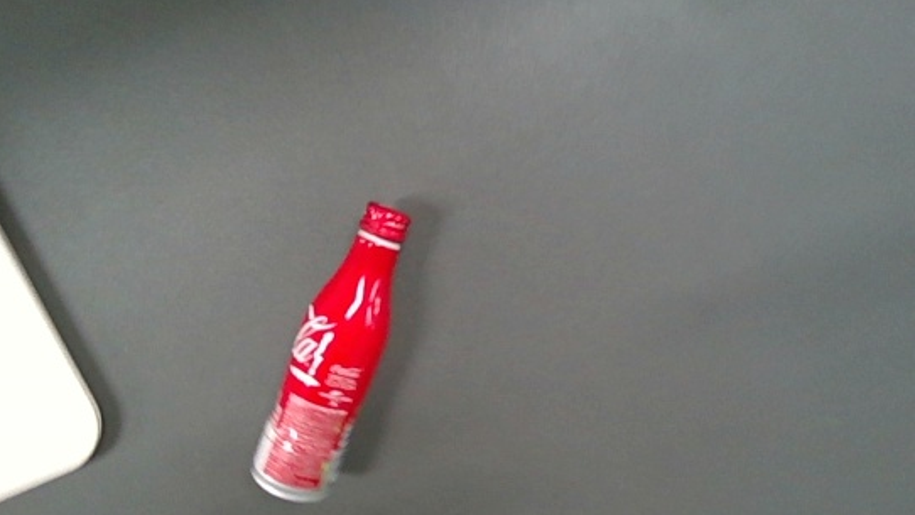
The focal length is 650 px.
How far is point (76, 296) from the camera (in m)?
0.427
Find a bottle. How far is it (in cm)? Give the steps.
Pixel: (338, 346)
Endpoints: (281, 497), (390, 208)
Size in the image = √((390 - 281)² + (497 - 208)²) = 309 px
True size ≈ 18.4 cm
Depth = focal length × true size / size in the image = 650 × 18.4 / 309 = 38.7 cm
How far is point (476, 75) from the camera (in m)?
0.404
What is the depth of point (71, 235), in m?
0.421
